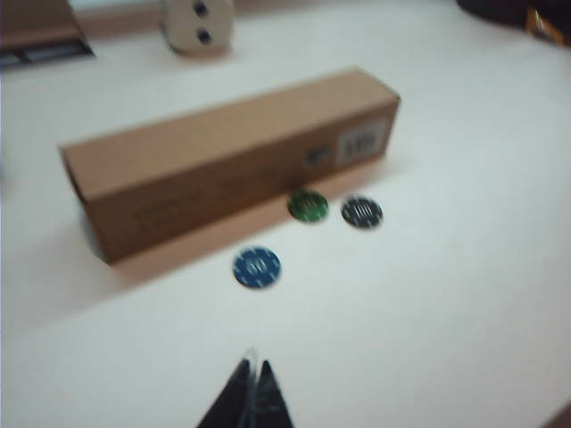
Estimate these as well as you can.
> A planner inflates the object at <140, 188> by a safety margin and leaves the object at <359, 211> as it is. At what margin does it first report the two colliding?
2.9 cm
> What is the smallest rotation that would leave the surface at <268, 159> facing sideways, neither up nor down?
4 deg
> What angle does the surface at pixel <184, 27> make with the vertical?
1 deg
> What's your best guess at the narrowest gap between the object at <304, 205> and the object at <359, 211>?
1.3 cm
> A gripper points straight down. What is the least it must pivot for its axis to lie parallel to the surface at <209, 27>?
1 deg
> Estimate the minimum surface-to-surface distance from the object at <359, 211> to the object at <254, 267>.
7.9 cm
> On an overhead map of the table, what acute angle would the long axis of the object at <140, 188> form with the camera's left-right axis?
32 deg
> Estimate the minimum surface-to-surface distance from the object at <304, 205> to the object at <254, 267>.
4.6 cm
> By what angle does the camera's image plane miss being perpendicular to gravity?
41 deg
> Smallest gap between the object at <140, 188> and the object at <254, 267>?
3.6 cm
